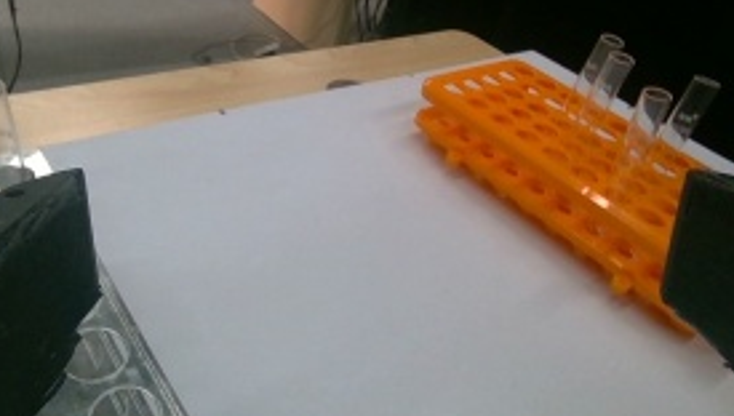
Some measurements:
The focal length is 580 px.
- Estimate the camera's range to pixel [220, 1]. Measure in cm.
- Estimated at 230.0 centimeters.
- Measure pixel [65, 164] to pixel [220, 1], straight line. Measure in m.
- Straight line: 2.168 meters.
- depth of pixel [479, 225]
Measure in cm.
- It's about 39.1 centimeters away.
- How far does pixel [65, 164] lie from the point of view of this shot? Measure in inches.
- Approximately 13.3 inches.
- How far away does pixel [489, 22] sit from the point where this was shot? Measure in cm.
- Looks like 148.0 centimeters.
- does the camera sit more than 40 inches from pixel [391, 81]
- No.
